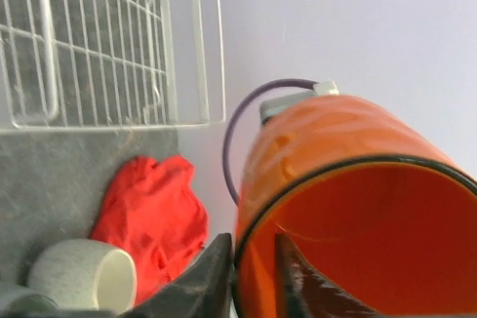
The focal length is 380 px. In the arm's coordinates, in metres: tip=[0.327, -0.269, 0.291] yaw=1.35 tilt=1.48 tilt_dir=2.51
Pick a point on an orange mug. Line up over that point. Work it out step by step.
Orange mug: at (376, 207)
Spot straight below the gripper: (251, 238)
Offset right in the picture ≈ 0.036 m
Offset up in the picture ≈ 0.017 m
Picture right, in the arm's axes = (cos(yaw), sin(yaw)) = (cos(1.35), sin(1.35)) = (0.219, 0.976)
Picture up, in the arm's axes = (-sin(yaw), cos(yaw)) = (-0.976, 0.219)
Move = offset right · picture right + offset up · picture up = 0.036 · (0.219, 0.976) + 0.017 · (-0.976, 0.219) = (-0.009, 0.039) m
Goal = tip + move = (0.327, -0.269) + (-0.009, 0.039) = (0.318, -0.230) m
Length of the move = √((-0.009)² + 0.039²) = 0.040 m
Lined up before moving (within 0.02 m)? 0.040 ≥ 0.02, so no
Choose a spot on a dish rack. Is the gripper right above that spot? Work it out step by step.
Dish rack: at (66, 53)
Spot straight below the gripper: (251, 238)
Offset right in the picture ≈ 0.192 m (as if seen from straight overhead; perspective puts the point's pixel left of the landing spot)
Offset up in the picture ≈ 0.262 m
Picture right, in the arm's axes = (cos(yaw), sin(yaw)) = (cos(1.35), sin(1.35)) = (0.219, 0.976)
Picture up, in the arm's axes = (-sin(yaw), cos(yaw)) = (-0.976, 0.219)
Move = offset right · picture right + offset up · picture up = 0.192 · (0.219, 0.976) + 0.262 · (-0.976, 0.219) = (-0.214, 0.245) m
Goal = tip + move = (0.327, -0.269) + (-0.214, 0.245) = (0.113, -0.024) m
Length of the move = √((-0.214)² + 0.245²) = 0.325 m
Lined up (within 0.02 m)? 0.325 ≥ 0.02, so no
